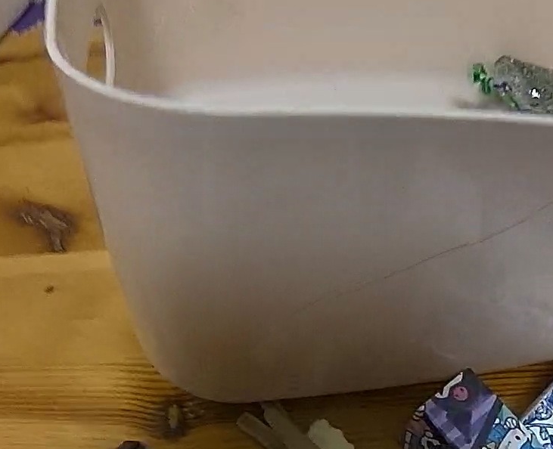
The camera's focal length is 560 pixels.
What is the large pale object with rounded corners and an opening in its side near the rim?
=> It is an open storage tub.
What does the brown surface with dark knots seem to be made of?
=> It seems to be made of wood.
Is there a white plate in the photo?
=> No, there is no white plate in view.
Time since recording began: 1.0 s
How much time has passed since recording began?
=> 1.0 s has passed since recording began.
Guess how far the beige bin at (364,248) is from the lens. Report lengths in m. Format: JSON
=> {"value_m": 0.112}
